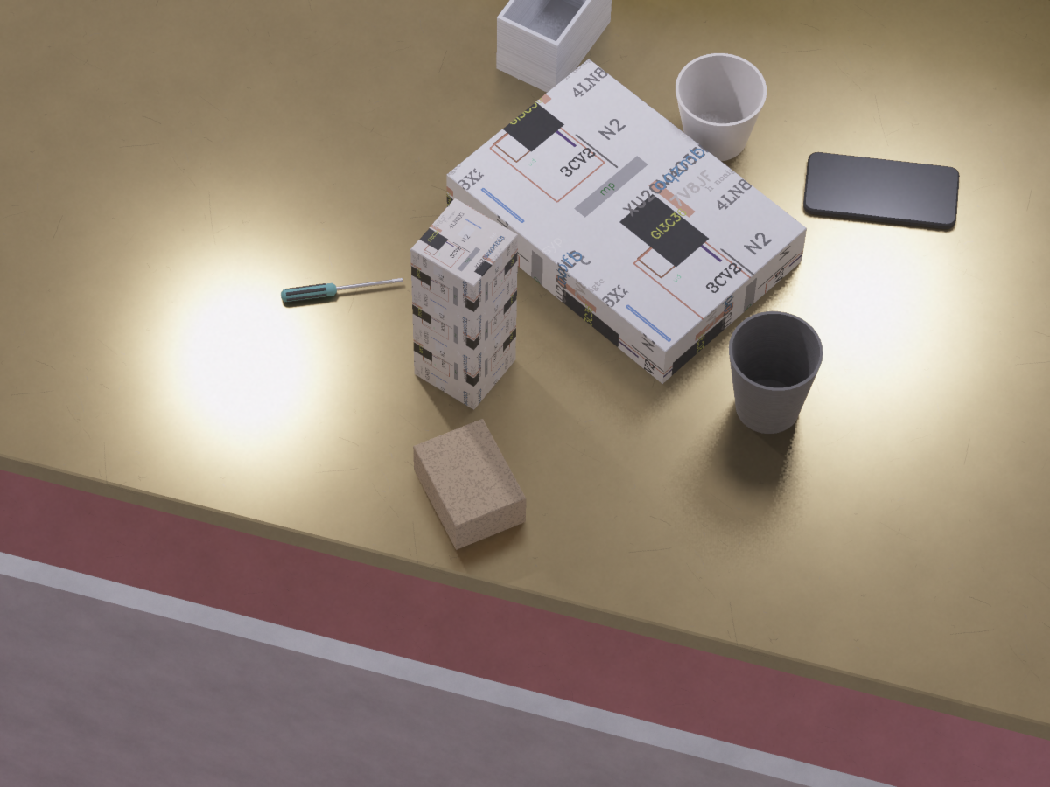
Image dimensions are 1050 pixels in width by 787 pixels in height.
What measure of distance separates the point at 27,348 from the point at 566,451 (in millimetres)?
527

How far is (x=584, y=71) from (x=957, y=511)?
1.916 ft

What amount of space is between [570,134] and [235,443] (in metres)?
0.45

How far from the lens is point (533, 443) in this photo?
119.02 inches

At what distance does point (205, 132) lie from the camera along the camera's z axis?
10.530ft

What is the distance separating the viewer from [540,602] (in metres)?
2.95

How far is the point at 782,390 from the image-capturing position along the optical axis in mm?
2942

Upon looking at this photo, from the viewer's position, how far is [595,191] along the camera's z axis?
3107mm

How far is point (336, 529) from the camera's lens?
2972 millimetres

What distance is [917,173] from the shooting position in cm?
318.4

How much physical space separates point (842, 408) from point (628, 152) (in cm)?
33.1

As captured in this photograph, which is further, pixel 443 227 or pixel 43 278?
pixel 43 278

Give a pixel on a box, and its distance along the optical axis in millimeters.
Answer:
(629, 219), 3090 millimeters

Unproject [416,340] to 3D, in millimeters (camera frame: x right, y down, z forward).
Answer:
(-102, -50, 3008)

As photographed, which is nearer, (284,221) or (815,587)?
(815,587)

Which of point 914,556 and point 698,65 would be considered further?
point 698,65

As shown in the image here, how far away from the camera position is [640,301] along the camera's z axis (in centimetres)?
304.1

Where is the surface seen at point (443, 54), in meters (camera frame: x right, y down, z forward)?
(-0.083, -0.345, 3.265)
